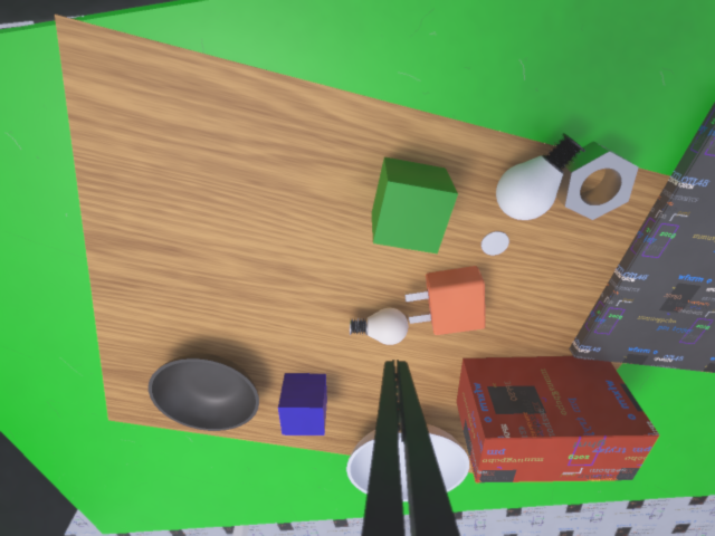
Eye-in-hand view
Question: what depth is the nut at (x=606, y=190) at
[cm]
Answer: 26.7 centimetres.

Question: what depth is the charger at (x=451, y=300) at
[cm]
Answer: 30.0 centimetres.

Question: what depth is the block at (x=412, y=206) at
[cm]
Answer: 24.0 centimetres.

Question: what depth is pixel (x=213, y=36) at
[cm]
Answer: 22.9 centimetres.

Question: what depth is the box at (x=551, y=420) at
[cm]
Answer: 31.0 centimetres.

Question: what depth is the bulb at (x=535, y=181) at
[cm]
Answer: 24.3 centimetres.

